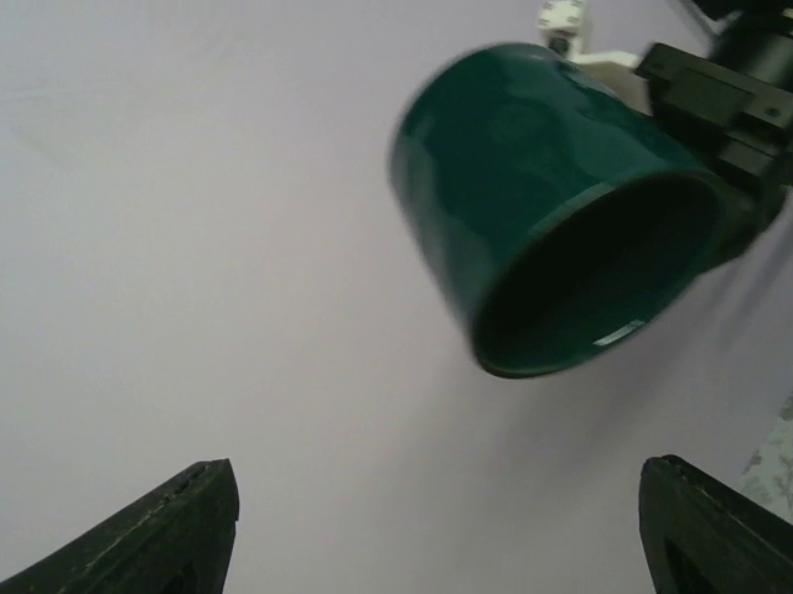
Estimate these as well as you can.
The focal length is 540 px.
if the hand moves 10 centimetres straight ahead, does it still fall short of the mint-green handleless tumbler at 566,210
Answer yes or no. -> no
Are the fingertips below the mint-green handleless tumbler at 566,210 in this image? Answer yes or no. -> yes
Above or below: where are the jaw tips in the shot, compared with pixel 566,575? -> above
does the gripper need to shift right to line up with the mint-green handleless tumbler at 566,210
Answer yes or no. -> yes
